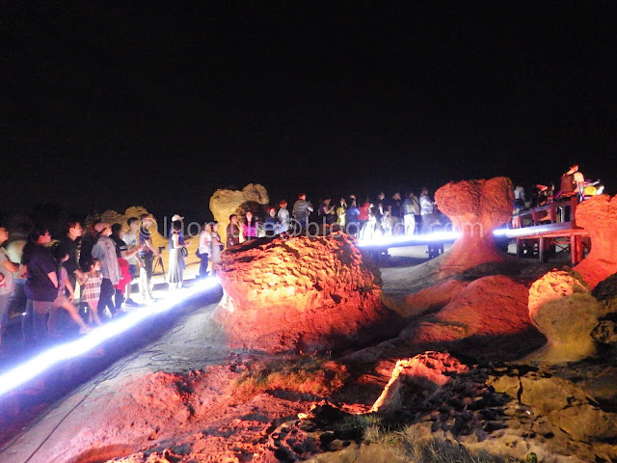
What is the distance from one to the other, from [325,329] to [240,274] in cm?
165

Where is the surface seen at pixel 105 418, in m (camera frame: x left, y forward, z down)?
(2.10, 3.67, 1.93)

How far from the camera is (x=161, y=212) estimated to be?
19547mm

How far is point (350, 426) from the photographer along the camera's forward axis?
2.26 m

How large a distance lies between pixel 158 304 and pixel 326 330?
366 cm

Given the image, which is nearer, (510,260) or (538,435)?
(538,435)

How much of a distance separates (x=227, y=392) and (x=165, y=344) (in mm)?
2224

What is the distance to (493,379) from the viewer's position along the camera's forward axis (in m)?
2.24

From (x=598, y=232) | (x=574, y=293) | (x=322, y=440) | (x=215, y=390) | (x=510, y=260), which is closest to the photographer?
(x=322, y=440)

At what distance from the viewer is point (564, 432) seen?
1.83 meters

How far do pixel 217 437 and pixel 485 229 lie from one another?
896cm

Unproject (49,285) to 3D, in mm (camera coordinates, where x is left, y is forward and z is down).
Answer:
(3505, 4793, 725)

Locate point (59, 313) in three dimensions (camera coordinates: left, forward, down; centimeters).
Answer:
(378, 537, 124)

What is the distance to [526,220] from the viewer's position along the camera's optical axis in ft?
38.8

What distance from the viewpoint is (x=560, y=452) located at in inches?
65.0

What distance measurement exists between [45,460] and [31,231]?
9.93ft

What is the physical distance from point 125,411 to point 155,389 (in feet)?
1.15

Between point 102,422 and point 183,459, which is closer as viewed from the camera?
point 183,459

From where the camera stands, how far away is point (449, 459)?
177 centimetres

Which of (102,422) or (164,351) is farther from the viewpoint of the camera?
(164,351)

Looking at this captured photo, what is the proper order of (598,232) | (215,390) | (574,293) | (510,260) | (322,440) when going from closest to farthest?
(322,440), (574,293), (215,390), (598,232), (510,260)

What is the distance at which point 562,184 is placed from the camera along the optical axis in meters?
9.23

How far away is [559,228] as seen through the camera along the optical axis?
7.86 m
